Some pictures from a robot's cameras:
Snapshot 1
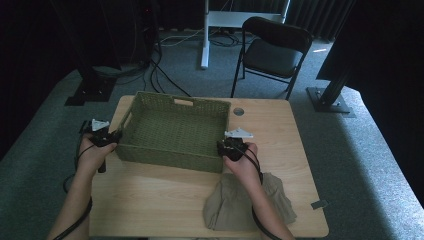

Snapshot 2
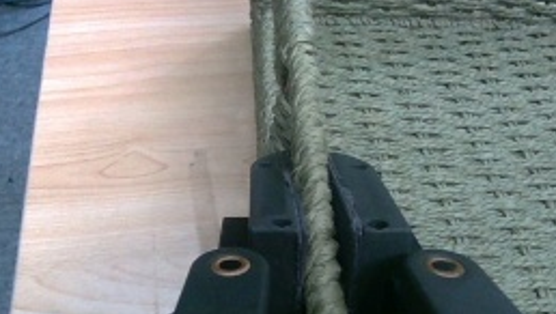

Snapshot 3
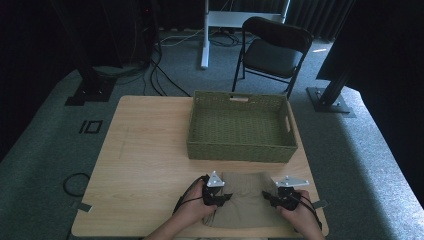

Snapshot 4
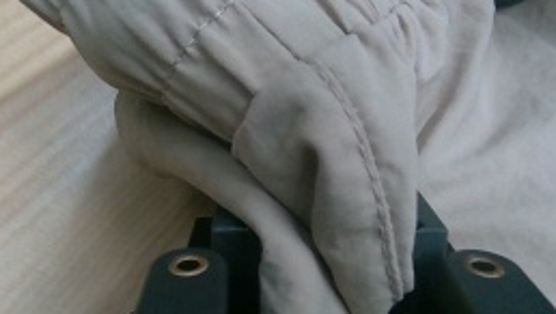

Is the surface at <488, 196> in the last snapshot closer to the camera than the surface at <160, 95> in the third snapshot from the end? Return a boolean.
true
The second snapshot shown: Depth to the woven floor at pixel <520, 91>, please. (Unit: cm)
26.3 centimetres
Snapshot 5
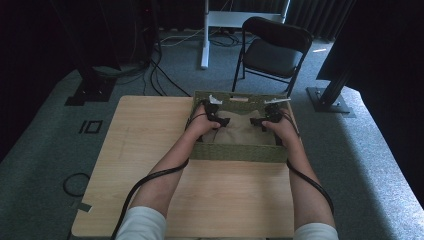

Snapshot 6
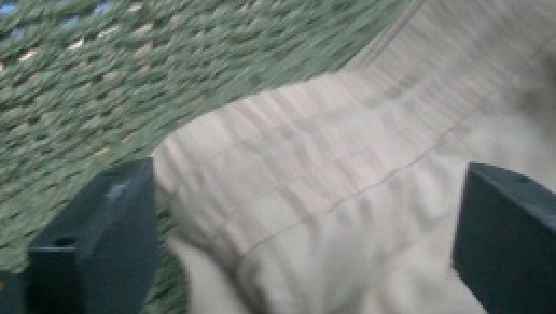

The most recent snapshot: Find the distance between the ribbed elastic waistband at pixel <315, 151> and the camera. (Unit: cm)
14.9 centimetres
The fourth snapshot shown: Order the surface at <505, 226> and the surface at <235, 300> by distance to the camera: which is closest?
the surface at <235, 300>
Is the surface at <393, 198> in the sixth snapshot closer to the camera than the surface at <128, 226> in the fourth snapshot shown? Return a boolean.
false
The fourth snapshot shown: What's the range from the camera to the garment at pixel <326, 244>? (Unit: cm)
7.5 centimetres
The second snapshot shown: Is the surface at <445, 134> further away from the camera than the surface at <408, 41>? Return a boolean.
false
